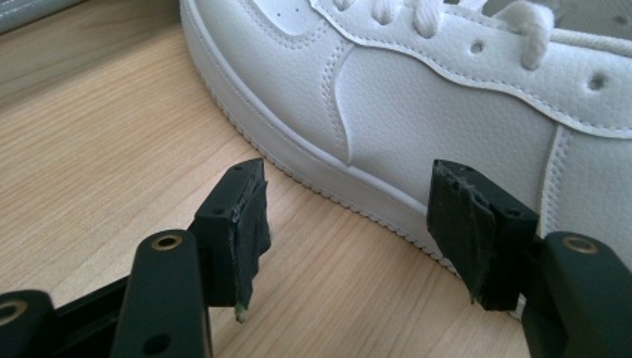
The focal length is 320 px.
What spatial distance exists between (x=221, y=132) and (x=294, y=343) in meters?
0.102

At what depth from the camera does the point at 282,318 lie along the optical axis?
0.132 metres

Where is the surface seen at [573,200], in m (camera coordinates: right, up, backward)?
(0.084, -0.007, -0.103)

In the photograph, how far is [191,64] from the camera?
171 millimetres

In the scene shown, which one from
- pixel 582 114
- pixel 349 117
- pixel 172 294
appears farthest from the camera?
pixel 349 117

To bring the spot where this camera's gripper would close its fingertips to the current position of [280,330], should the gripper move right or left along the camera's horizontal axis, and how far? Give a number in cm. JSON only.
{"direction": "left", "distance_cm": 2.4}

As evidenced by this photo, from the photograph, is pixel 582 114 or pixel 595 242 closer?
pixel 595 242

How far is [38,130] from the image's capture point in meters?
0.140

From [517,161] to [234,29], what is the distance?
11.9 cm

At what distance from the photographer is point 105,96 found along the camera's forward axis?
15.3cm

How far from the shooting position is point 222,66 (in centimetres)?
14.3

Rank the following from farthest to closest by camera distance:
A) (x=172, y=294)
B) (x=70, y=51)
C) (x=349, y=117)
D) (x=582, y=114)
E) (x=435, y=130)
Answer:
(x=70, y=51), (x=349, y=117), (x=435, y=130), (x=582, y=114), (x=172, y=294)

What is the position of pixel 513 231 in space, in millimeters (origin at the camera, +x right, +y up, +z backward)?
(44, -12, -70)

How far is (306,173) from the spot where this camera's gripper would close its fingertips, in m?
0.042

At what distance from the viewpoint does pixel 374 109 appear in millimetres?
127

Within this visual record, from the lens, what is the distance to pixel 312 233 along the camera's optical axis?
14.9 cm

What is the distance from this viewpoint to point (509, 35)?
3.53 inches

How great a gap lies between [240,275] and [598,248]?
3.04 inches

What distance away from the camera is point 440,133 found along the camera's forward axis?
10.7 centimetres

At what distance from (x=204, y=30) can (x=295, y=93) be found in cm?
5.3

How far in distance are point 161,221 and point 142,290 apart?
87 millimetres

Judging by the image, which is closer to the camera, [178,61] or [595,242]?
[595,242]

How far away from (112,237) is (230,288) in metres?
0.083

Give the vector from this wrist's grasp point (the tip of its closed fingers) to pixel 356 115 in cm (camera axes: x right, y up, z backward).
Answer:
(0.6, 3.2, -1.7)

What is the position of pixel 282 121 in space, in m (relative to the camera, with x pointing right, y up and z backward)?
(-0.014, 0.025, -0.141)

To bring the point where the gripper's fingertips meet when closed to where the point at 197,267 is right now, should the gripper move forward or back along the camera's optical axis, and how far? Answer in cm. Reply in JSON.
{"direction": "back", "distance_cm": 5.1}

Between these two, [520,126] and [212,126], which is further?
[212,126]
